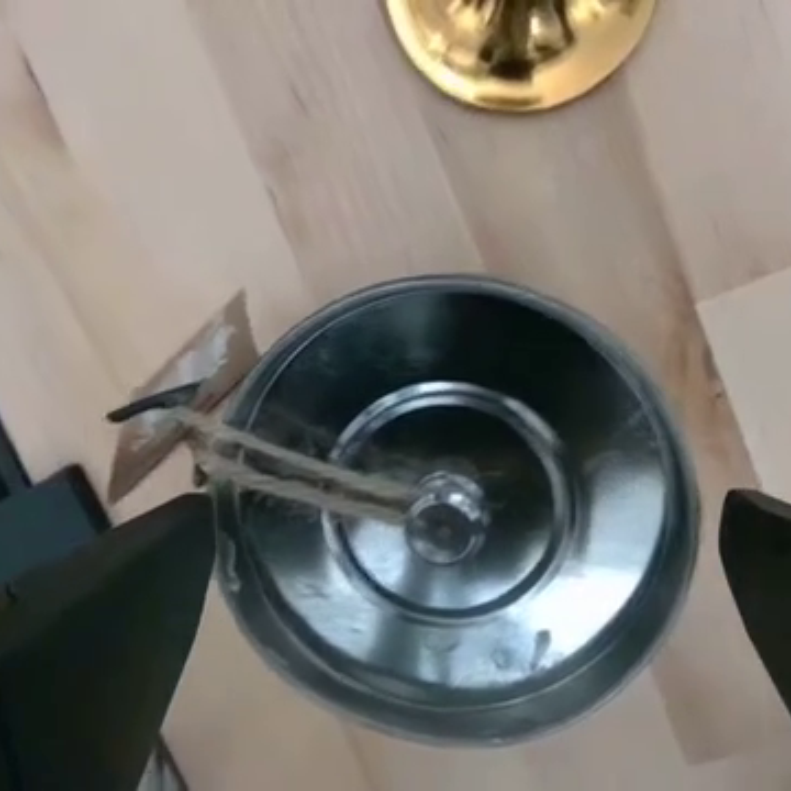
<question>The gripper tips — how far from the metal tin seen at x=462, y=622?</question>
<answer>approx 20 millimetres</answer>
